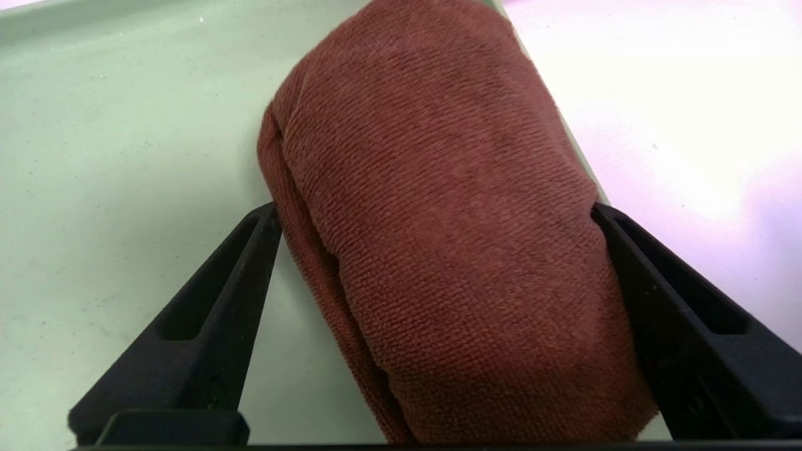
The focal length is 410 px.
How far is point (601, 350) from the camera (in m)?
0.088
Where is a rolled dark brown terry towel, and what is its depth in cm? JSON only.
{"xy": [439, 238], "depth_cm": 8.7}
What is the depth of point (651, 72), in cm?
17.0
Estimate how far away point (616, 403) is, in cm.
8.7
